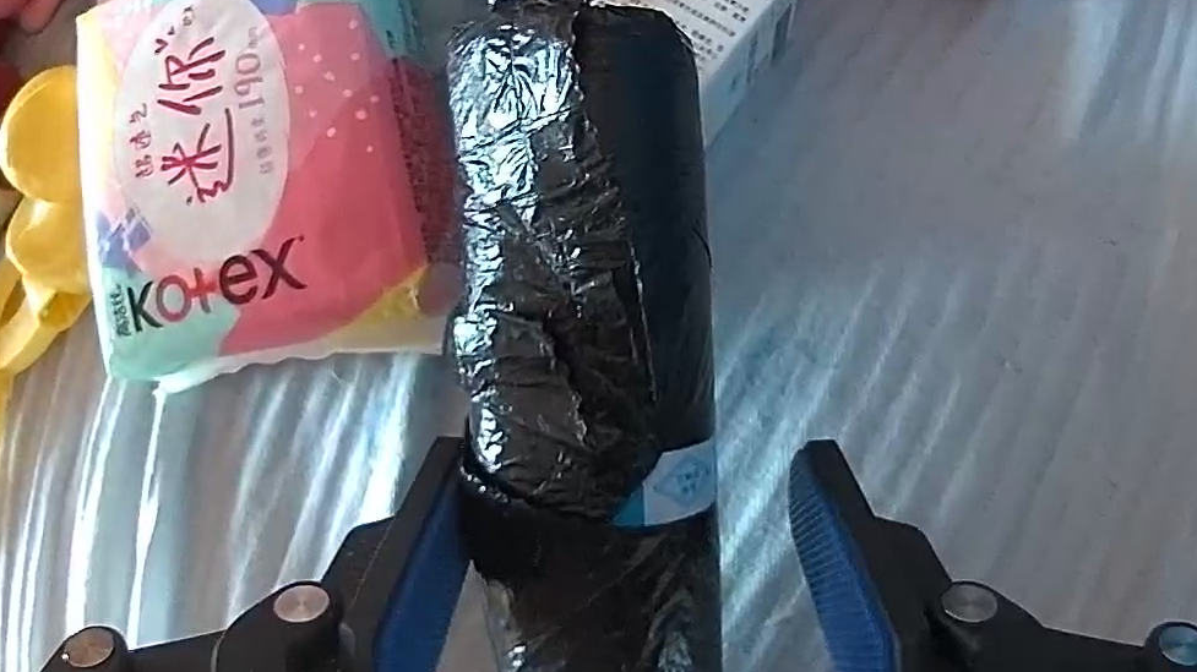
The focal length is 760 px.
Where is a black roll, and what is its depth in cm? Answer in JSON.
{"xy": [586, 310], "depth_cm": 10.2}
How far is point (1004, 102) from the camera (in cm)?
15.9
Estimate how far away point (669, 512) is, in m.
0.10
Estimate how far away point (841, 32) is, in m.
0.17
